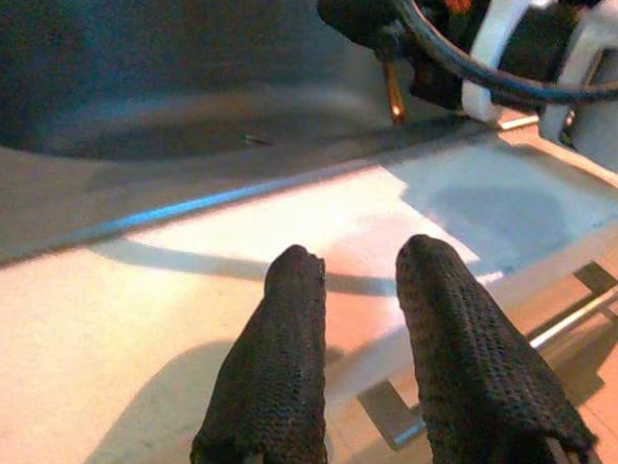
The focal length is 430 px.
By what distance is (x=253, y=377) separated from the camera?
6.2 cm

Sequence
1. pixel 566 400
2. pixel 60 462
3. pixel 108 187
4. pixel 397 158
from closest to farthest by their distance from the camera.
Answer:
1. pixel 566 400
2. pixel 60 462
3. pixel 108 187
4. pixel 397 158

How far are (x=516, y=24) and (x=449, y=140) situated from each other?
0.181ft

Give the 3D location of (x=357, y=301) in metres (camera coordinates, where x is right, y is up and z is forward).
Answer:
(0.014, -0.021, 0.125)

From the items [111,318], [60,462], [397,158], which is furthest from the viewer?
[397,158]

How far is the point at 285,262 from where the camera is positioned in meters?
0.090

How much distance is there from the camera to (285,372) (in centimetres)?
6.2

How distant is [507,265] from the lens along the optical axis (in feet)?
0.478

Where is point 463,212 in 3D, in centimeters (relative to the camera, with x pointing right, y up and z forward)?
(6.1, 0.7, 16.5)

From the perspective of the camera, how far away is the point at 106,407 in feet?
0.312

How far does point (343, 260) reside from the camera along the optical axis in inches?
5.42

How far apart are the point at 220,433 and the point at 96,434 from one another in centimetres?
5.0

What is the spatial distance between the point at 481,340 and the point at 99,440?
8.0cm

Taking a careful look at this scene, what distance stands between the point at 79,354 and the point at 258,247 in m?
0.058

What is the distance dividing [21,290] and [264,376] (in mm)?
85

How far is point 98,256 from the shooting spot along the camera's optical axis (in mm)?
124

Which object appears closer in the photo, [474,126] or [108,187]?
[108,187]

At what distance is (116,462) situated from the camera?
8.8cm

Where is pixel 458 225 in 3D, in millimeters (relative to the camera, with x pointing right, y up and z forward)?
(57, 2, 159)

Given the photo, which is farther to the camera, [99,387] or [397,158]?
[397,158]

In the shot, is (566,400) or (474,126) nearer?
(566,400)

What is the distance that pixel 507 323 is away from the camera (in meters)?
0.067
